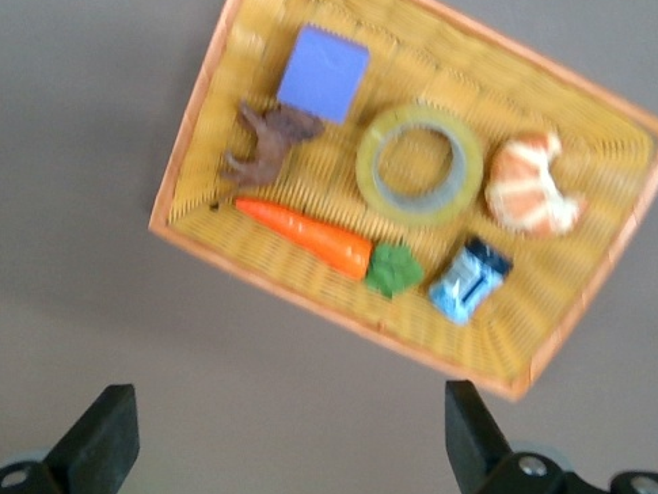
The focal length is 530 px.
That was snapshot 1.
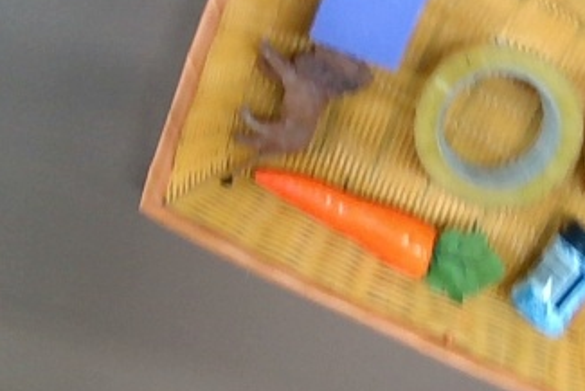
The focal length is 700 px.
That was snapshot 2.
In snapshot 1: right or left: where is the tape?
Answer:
right
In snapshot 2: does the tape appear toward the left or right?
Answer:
right
